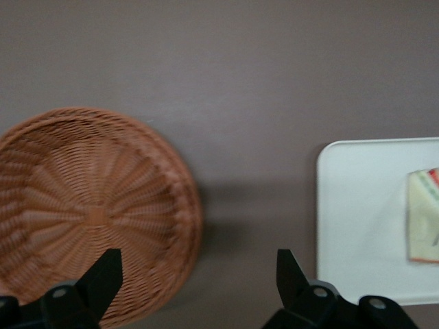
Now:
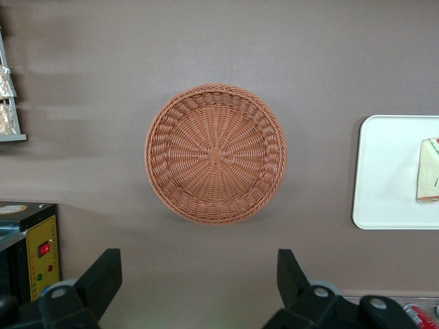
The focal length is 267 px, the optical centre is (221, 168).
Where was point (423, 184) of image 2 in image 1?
[417, 239]
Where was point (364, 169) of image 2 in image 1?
[328, 221]
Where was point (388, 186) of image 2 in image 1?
[366, 243]
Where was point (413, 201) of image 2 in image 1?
[405, 261]
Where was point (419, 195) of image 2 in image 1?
[412, 255]
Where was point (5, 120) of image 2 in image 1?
out of view
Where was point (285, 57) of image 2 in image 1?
[194, 63]
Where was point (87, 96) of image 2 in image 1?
out of view
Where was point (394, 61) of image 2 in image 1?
[357, 61]
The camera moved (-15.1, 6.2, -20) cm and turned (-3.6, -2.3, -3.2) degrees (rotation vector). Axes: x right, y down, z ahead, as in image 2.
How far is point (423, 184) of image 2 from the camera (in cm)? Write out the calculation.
Match in image 1: (417, 239)
Lens distortion: small
Corrected for the turn = (417, 239) rotated by (3.6, 2.3, 3.2) degrees = (427, 234)
Parallax in y = 234 - 184 = 50 px
Pixels from centre = 234 - 168 = 66 px
Depth = (focal length * move down - pixels from centre * move ahead) / parallax = (267 * 6.2 - 66 * (-20)) / 50 = (1655.4 - (-1320)) / 50 = 2975.4 / 50 = 59.5 cm
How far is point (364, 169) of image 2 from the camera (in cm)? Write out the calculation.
Match in image 1: (328, 221)
Lens distortion: small
Corrected for the turn = (328, 221) rotated by (3.6, 2.3, 3.2) degrees = (337, 211)
Parallax in y = 211 - 169 = 42 px
Pixels from centre = 211 - 168 = 43 px
Depth = (focal length * move down - pixels from centre * move ahead) / parallax = (267 * 6.2 - 43 * (-20)) / 42 = (1655.4 - (-860)) / 42 = 2515.4 / 42 = 59.9 cm
